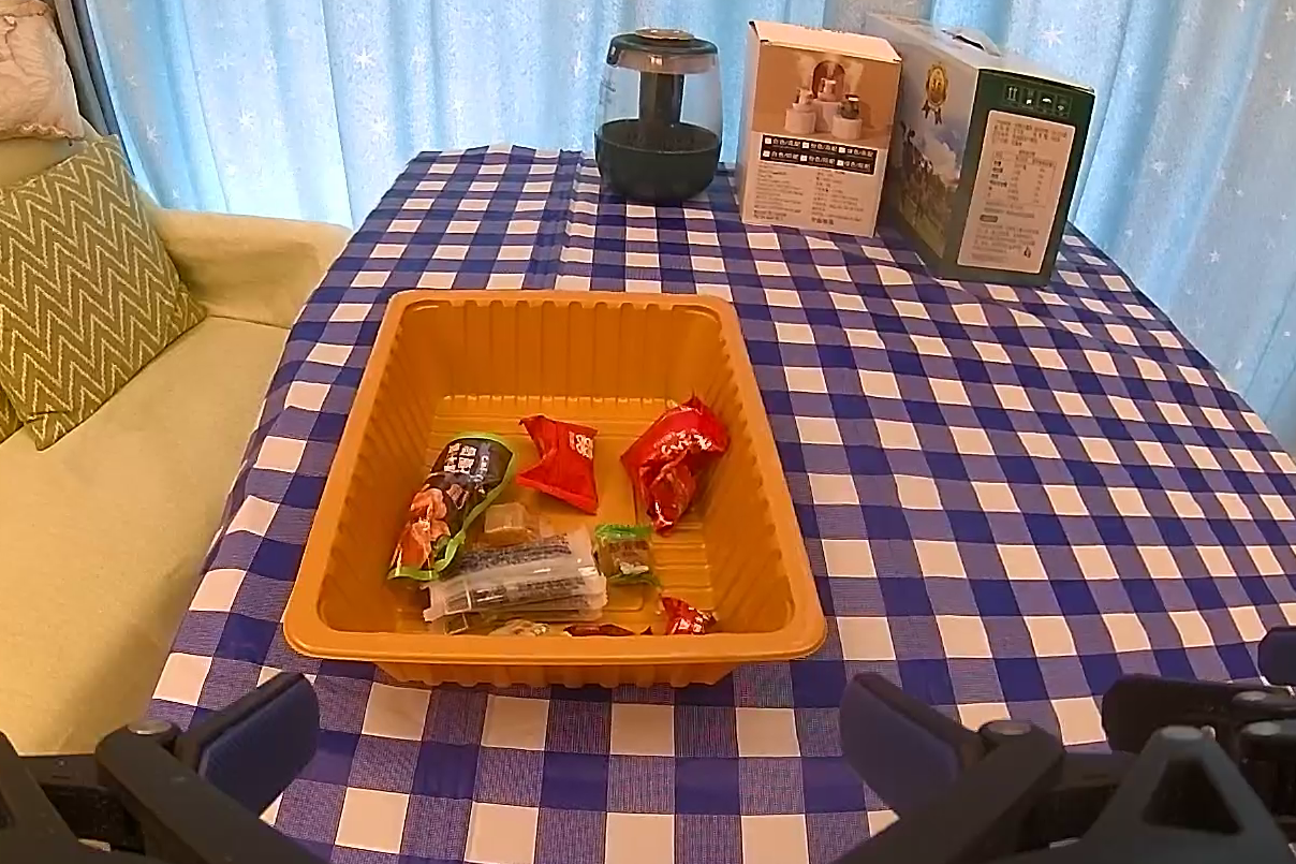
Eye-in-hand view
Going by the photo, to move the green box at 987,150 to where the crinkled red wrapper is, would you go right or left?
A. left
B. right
A. left
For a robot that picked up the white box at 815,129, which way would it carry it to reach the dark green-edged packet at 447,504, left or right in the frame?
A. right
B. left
B. left
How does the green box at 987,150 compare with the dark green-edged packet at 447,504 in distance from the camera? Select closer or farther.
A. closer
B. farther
B. farther
